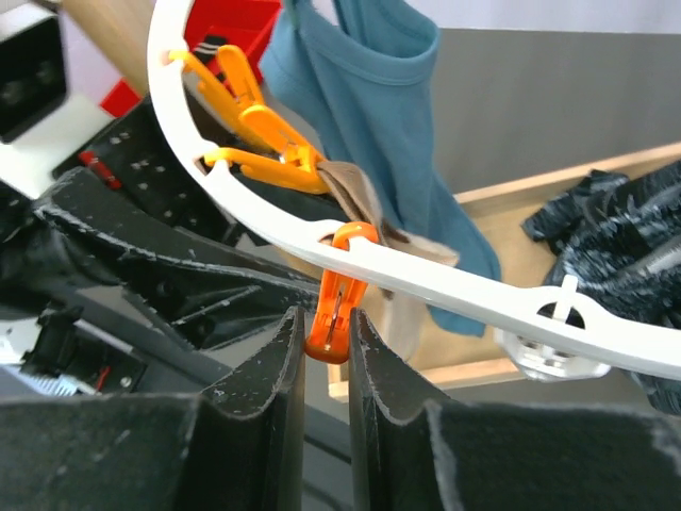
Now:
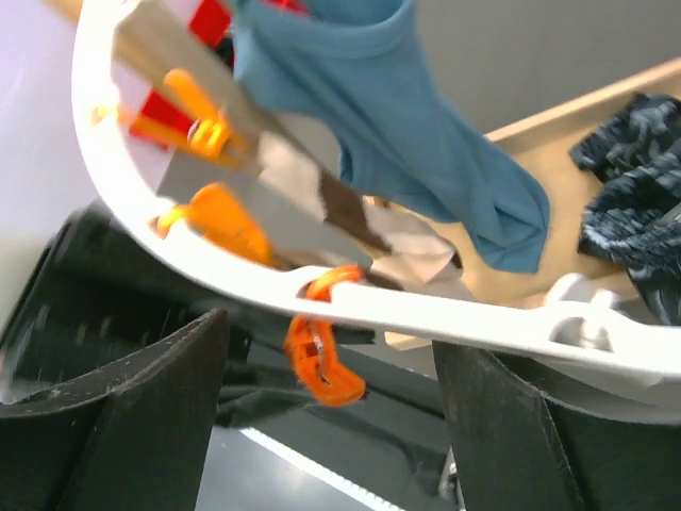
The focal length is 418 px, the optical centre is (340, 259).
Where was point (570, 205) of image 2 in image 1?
[519, 274]
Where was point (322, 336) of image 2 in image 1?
moved
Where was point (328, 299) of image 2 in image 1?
moved
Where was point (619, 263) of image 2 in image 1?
hidden
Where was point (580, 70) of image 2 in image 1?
[534, 149]
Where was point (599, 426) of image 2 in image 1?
on the gripper
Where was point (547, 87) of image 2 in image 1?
[504, 159]
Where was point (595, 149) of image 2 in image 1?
[545, 224]
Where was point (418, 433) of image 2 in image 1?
[354, 493]
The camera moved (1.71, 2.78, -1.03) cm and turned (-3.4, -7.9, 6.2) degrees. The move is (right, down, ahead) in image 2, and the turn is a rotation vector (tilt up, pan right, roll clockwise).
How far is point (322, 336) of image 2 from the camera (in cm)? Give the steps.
In image 1: it moved, so can't triangulate
Depth ~ 14.4 cm
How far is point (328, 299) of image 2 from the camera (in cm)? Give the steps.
In image 1: it moved, so can't triangulate
Depth ~ 11.7 cm
